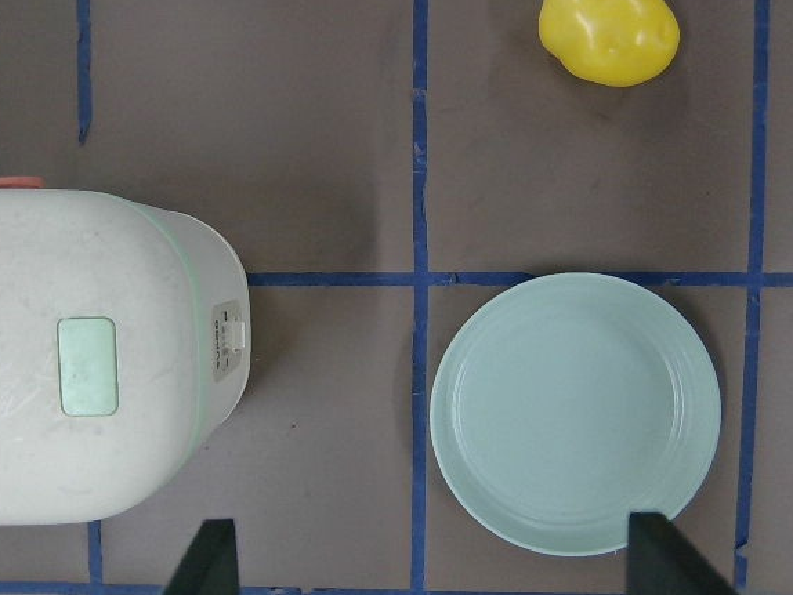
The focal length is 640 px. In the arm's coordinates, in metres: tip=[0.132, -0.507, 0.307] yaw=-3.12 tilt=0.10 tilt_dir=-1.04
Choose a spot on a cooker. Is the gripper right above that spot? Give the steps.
Cooker: at (61, 366)
Where the gripper would land: (418, 371)
Gap right in the image ≈ -0.163 m
Gap up in the image ≈ 0.028 m
Image right, in the arm's axes = (cos(yaw), sin(yaw)) = (cos(-3.12), sin(-3.12)) = (-1.000, -0.022)
Image up, in the arm's axes = (-sin(yaw), cos(yaw)) = (0.022, -1.000)
Move = gap right * image right + gap up * image up = -0.163 * (-1.000, -0.022) + 0.028 * (0.022, -1.000) = (0.164, -0.024) m
Target = tip + move = (0.132, -0.507) + (0.164, -0.024) = (0.296, -0.531) m
Length of the move = sqrt(0.164^2 + (-0.024)^2) = 0.166 m
Lined up (within 0.02 m)? 0.166 >= 0.02, so no
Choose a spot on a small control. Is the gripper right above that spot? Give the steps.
Small control: at (228, 343)
Where the gripper would land: (418, 371)
Gap right in the image ≈ -0.112 m
Gap up in the image ≈ 0.030 m
Image right, in the arm's axes = (cos(yaw), sin(yaw)) = (cos(-3.12), sin(-3.12)) = (-1.000, -0.022)
Image up, in the arm's axes = (-sin(yaw), cos(yaw)) = (0.022, -1.000)
Move = gap right * image right + gap up * image up = -0.112 * (-1.000, -0.022) + 0.030 * (0.022, -1.000) = (0.113, -0.028) m
Target = tip + move = (0.132, -0.507) + (0.113, -0.028) = (0.245, -0.535) m
Length of the move = sqrt(0.113^2 + (-0.028)^2) = 0.116 m
Lined up (within 0.02 m)? 0.116 >= 0.02, so no
